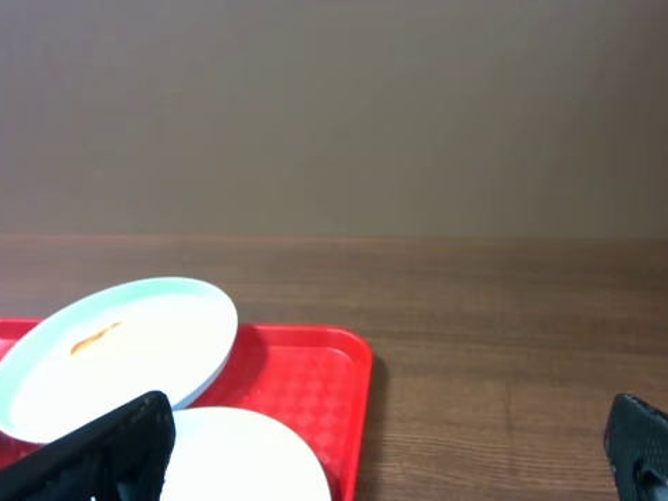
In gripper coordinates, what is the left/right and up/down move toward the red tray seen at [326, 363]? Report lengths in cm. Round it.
6 to the left / 18 down
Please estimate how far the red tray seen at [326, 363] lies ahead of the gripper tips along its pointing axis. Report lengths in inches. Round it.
9
